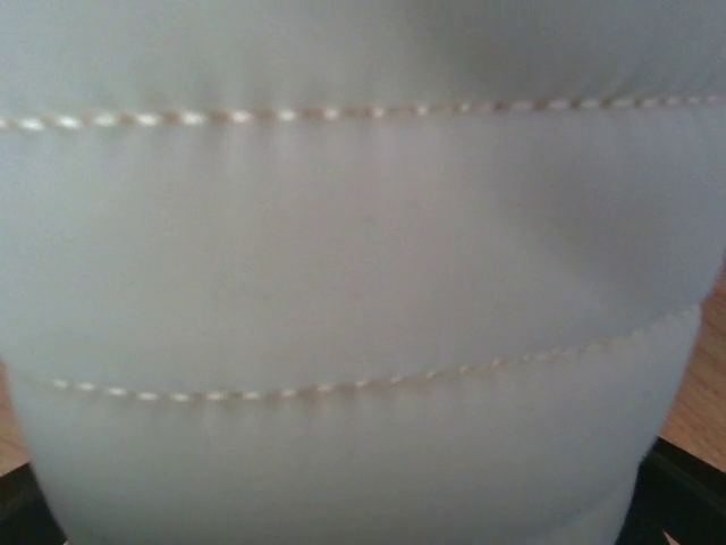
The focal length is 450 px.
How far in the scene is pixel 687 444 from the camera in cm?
11.5

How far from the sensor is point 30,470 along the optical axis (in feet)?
0.20

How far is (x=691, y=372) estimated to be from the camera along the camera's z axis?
4.21 inches

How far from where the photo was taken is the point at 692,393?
0.11 m

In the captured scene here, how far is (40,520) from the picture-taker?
2.31 inches

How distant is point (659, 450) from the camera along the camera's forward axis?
7.0cm
